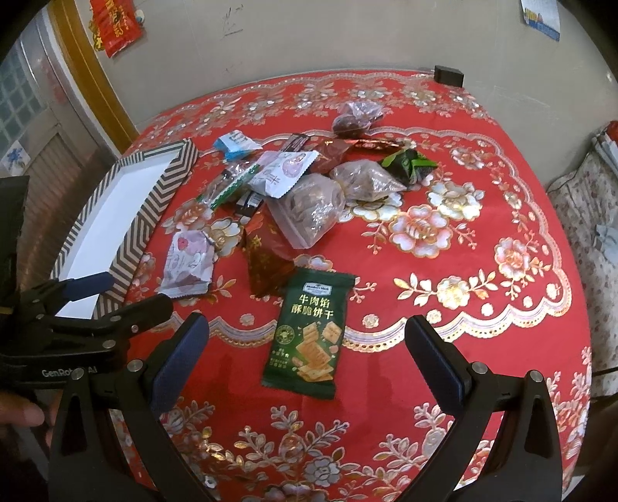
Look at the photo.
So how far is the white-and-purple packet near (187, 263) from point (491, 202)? About 31.7 cm
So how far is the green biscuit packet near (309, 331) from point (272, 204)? About 11.2 cm
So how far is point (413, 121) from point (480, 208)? About 17.6 cm
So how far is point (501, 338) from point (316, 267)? About 17.3 cm
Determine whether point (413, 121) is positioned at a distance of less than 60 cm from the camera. Yes
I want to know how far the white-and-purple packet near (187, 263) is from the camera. About 19.7 cm
